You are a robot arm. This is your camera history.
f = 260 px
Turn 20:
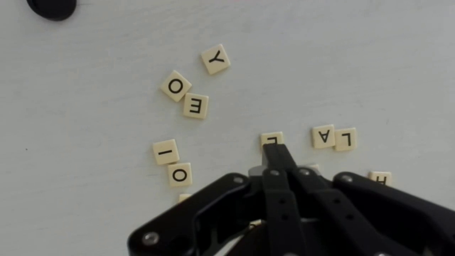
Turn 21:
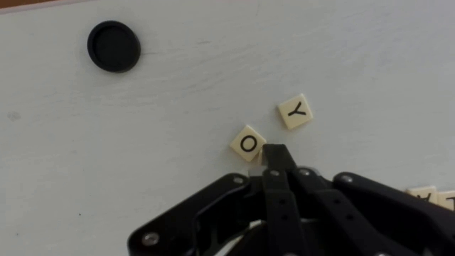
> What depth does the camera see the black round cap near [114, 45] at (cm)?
16.8
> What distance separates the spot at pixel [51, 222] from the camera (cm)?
18.3
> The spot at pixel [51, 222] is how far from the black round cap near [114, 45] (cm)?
13.0
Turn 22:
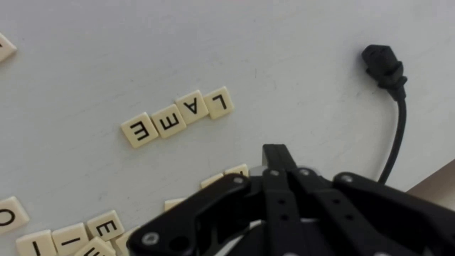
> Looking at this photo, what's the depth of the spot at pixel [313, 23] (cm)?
20.7
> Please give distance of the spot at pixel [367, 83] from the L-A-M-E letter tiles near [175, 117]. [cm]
17.8
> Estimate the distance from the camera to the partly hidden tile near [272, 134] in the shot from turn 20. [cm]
22.0
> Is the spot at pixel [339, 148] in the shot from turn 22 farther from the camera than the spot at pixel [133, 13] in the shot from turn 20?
yes
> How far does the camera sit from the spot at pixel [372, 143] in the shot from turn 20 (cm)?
23.2
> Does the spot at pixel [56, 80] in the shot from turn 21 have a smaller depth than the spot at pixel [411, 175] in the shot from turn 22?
yes
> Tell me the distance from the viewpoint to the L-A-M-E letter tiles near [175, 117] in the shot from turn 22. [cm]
18.1
